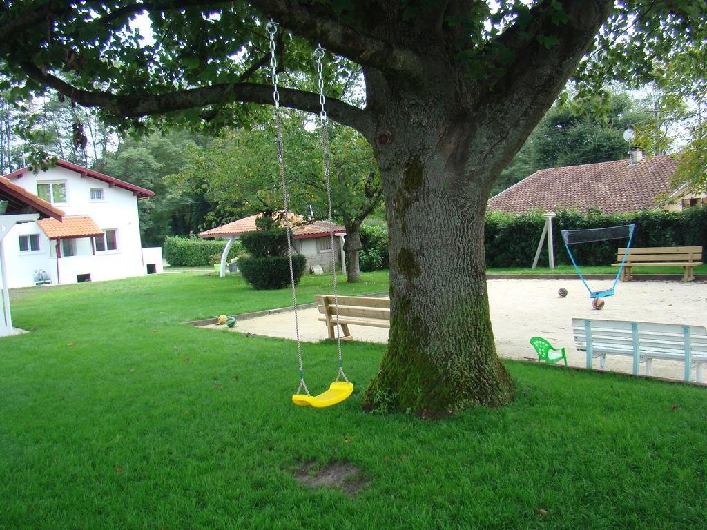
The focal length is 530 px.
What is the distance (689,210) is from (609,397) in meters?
17.8

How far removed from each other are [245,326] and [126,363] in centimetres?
400

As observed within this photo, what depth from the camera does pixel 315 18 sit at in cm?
397

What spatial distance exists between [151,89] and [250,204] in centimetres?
1445

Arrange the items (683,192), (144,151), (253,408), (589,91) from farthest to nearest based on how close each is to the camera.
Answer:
(144,151) > (683,192) > (589,91) > (253,408)

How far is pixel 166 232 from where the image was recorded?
52438mm

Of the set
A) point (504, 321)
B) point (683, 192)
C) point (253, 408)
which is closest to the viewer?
point (253, 408)

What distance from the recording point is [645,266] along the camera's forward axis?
19.2 m

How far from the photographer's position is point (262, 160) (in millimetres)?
19188

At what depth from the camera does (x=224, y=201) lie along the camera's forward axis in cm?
2422

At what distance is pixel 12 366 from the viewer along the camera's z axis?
8047 mm

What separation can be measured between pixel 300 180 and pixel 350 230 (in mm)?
3172

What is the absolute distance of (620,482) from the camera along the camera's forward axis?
11.1 ft

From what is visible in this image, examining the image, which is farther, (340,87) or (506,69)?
(340,87)

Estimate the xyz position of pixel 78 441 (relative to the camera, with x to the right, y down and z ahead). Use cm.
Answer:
(-244, 157, 471)

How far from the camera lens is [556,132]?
37781 millimetres

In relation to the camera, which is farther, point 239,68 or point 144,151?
point 144,151

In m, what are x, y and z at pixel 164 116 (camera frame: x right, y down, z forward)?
(-2.55, -2.00, 7.15)

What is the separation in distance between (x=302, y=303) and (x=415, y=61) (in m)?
10.7

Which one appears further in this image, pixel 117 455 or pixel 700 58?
pixel 700 58

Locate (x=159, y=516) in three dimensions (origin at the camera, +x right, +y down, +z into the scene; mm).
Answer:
(-1226, 1587, 3344)

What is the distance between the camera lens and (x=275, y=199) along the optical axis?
800 inches

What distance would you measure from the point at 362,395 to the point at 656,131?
630 inches
